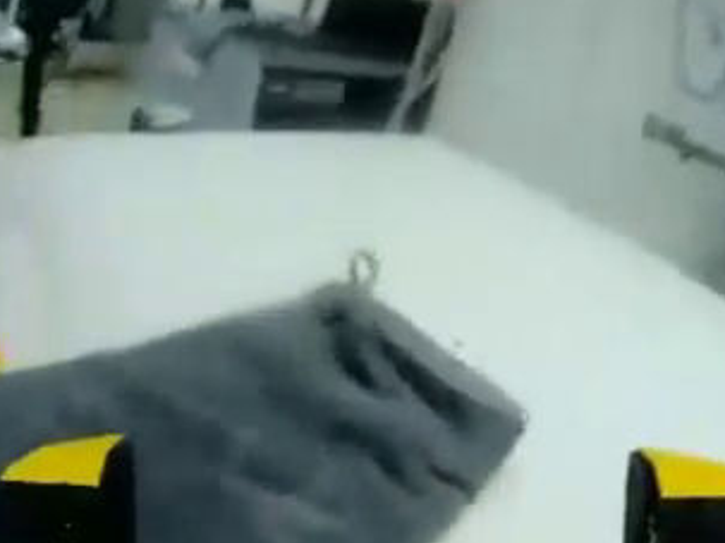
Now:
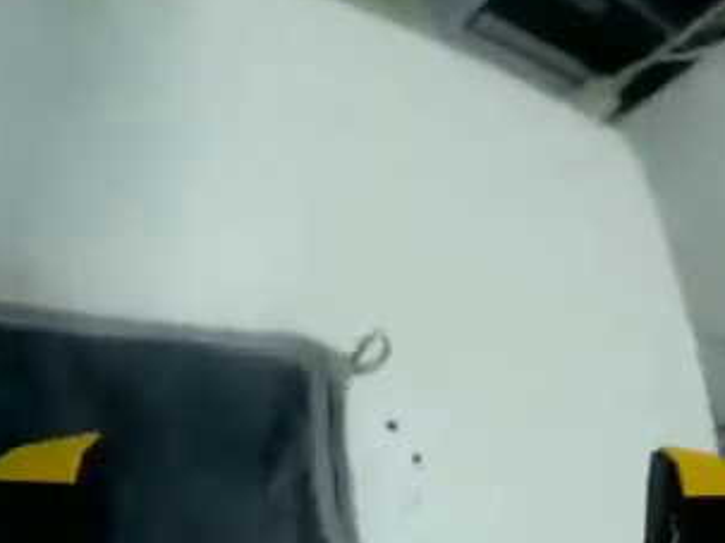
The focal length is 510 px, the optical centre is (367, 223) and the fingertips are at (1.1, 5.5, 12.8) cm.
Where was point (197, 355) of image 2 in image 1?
[232, 326]
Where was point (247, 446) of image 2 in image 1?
[331, 364]
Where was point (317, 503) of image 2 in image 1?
[428, 370]
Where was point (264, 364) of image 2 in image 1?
[294, 312]
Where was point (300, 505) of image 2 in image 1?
[411, 378]
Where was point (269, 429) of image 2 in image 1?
[336, 346]
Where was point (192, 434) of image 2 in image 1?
[278, 378]
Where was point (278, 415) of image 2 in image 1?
[337, 333]
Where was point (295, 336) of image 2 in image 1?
[301, 288]
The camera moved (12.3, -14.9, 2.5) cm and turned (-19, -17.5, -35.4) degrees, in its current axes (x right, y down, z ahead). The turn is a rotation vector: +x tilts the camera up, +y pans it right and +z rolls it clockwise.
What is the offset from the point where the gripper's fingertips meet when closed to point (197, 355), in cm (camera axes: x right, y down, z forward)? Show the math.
Match in image 1: (232, 326)
Lens distortion: small
Corrected for the turn = (232, 326) rotated by (19, 17.5, 35.4) degrees = (400, 116)
Parallax in y = 116 - 355 = -239 px
Pixels from centre = 116 - 223 = -107 px
Depth = (focal length * move down - pixels from centre * move ahead) / parallax = (510 * (-14.9) - (-107) * 2.5) / (-239) = (-7599 - (-267.5)) / (-239) = -7331.5 / (-239) = 30.7 cm
Right of the camera ~ -10.9 cm
Down from the camera ~ 8.5 cm
From the fingertips = (right, down, depth) - fingertips = (-10.9, 8.5, 30.7) - (1.1, 5.5, 12.8) = (-12.0, 3.0, 17.9) cm
Would closing now pinch that exact spot? no
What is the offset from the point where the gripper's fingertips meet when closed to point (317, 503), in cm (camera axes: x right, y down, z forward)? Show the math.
Match in image 1: (428, 370)
Lens distortion: too large to triangulate
Estimated depth ~ 27.0 cm
Right of the camera ~ -3.0 cm
Down from the camera ~ 16.7 cm
From the fingertips = (right, down, depth) - fingertips = (-3.0, 16.7, 27.0) - (1.1, 5.5, 12.8) = (-4.1, 11.2, 14.2) cm
Would closing now pinch that exact spot? no
